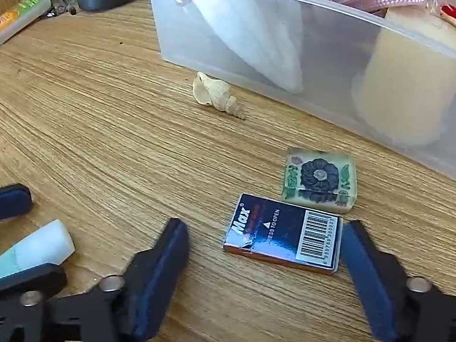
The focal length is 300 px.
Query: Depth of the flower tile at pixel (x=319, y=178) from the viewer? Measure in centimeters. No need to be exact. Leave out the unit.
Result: 13
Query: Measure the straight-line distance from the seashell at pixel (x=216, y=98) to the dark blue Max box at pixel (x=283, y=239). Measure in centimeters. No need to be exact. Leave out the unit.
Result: 9
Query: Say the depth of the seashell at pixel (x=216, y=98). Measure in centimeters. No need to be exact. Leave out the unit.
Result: 17
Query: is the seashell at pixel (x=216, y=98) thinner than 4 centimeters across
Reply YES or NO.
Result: YES
